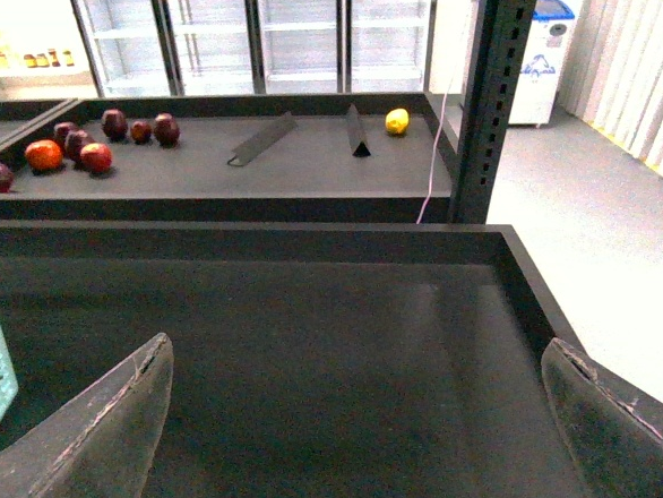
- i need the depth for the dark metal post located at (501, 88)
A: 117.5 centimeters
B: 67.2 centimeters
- B: 67.2 centimeters
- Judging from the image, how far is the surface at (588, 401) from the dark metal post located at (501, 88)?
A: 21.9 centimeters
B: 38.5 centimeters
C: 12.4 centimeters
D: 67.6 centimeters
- D: 67.6 centimeters
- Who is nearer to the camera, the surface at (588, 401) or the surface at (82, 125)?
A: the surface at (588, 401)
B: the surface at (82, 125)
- A: the surface at (588, 401)
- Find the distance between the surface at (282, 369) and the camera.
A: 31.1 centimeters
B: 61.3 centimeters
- B: 61.3 centimeters
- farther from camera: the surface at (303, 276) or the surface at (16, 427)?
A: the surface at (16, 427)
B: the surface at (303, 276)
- B: the surface at (303, 276)
